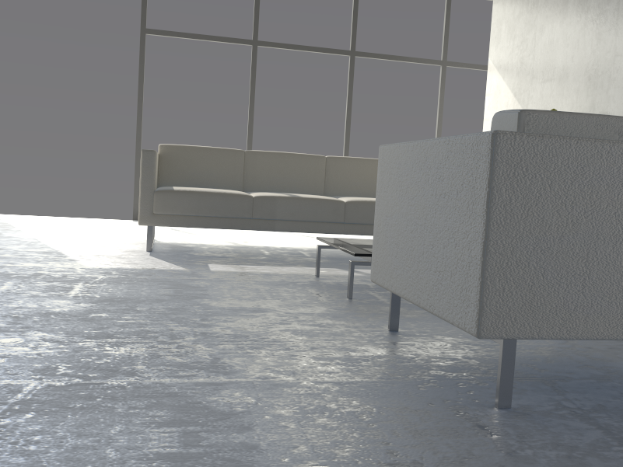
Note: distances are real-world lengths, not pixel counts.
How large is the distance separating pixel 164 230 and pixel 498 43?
319 centimetres

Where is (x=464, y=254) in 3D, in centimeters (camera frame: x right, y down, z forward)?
(34, 5, 152)

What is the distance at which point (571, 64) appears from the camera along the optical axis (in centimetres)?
471

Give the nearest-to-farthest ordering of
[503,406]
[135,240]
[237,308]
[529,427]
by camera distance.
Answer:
[529,427], [503,406], [237,308], [135,240]

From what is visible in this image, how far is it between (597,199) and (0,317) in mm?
1702

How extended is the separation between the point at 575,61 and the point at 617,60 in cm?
47

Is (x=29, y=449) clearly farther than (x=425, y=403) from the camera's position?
No

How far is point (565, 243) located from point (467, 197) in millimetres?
229

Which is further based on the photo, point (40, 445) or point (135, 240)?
point (135, 240)

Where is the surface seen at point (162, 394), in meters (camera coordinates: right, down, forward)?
(-0.31, 0.34, 1.45)

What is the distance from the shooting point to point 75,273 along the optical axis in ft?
10.0

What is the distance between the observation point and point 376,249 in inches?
85.0

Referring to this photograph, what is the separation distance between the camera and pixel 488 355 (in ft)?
6.43

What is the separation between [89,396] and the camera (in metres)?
1.41

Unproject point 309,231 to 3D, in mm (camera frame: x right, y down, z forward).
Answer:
(-14, -9, 4219)

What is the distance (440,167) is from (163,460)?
0.94m

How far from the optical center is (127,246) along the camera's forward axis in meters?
4.24

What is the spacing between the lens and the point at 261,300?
2.64 meters

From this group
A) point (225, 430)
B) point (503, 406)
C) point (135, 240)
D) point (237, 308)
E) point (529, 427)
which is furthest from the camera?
point (135, 240)

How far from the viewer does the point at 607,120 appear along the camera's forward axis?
153 centimetres

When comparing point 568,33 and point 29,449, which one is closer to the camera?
point 29,449

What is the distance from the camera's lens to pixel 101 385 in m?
1.49

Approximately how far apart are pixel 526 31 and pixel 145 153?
124 inches
